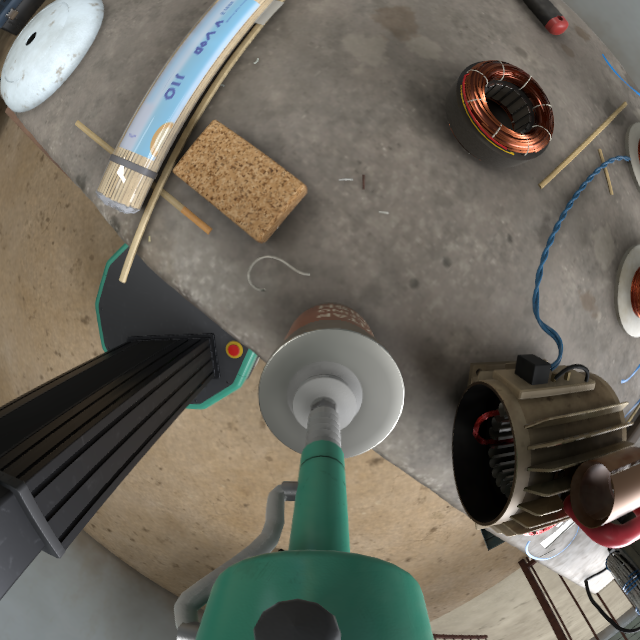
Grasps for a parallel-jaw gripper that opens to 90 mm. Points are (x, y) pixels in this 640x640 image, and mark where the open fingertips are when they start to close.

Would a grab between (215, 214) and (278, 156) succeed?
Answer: Yes

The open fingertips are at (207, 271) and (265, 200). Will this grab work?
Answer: No

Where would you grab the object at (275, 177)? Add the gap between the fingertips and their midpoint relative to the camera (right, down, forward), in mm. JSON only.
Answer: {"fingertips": [[213, 217], [271, 147]], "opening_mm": 84, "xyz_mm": [-72, -126, 270]}

